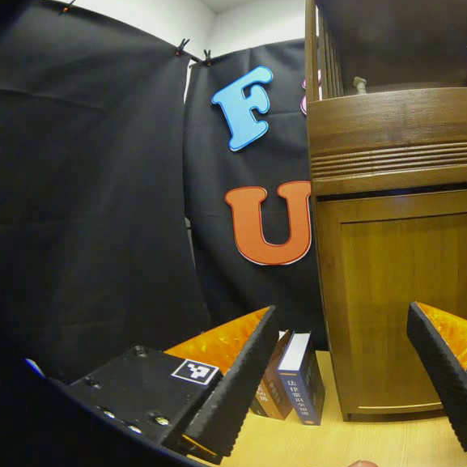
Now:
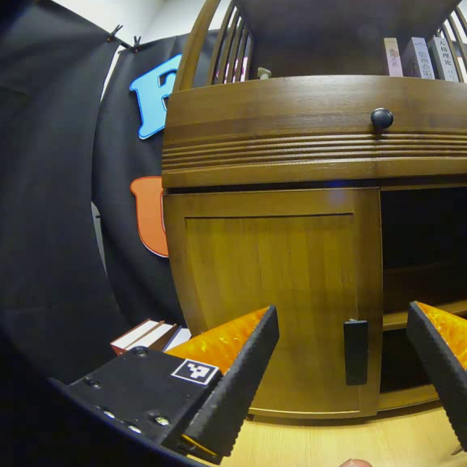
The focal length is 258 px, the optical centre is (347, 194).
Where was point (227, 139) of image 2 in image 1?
[379, 147]
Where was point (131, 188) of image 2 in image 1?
[226, 199]
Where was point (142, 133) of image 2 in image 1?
[233, 145]
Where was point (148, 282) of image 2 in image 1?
[244, 289]
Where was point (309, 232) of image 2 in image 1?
[460, 230]
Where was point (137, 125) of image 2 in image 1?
[226, 137]
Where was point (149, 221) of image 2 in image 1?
[248, 230]
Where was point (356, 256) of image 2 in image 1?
out of view
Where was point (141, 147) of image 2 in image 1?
[233, 159]
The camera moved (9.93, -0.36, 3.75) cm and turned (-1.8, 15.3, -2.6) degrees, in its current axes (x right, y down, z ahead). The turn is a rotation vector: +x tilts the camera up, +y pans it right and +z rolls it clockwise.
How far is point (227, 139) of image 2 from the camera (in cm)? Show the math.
Same point in image 1: (379, 147)
Lens distortion: too large to triangulate
Estimated depth: about 27.6 cm
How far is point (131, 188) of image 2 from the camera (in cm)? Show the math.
Same point in image 1: (226, 199)
Lens distortion: too large to triangulate
Estimated depth: about 61.4 cm
